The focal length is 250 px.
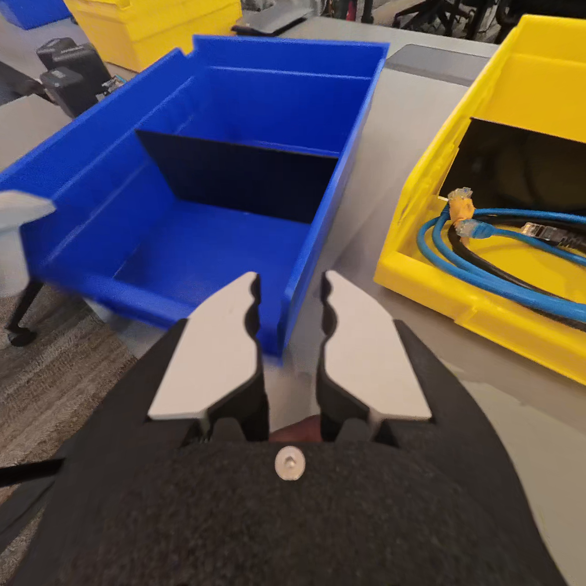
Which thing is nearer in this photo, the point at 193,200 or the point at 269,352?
the point at 269,352

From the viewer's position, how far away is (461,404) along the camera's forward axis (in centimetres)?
6.4

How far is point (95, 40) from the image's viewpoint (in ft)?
1.72

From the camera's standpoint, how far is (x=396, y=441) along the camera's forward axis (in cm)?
5.7

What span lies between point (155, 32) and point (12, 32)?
0.70m

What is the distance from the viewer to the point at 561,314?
0.402 feet

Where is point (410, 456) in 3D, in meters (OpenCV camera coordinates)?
(0.024, 0.034, 0.050)

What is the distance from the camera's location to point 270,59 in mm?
262

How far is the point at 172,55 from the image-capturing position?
0.25m

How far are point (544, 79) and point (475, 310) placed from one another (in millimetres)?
284

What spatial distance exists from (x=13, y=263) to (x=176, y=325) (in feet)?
0.53

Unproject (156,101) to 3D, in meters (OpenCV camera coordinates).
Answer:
(-0.135, -0.190, 0.244)

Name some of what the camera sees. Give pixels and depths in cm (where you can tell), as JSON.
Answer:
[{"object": "blue cord", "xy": [450, 257]}, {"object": "yellow bin", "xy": [421, 276], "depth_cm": 16.3}, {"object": "black cord", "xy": [478, 261]}]

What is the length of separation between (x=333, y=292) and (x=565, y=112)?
356mm

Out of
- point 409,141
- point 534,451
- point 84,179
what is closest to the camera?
point 534,451

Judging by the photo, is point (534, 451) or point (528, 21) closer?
point (534, 451)

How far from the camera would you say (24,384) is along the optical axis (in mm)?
874

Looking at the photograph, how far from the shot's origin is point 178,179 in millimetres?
260
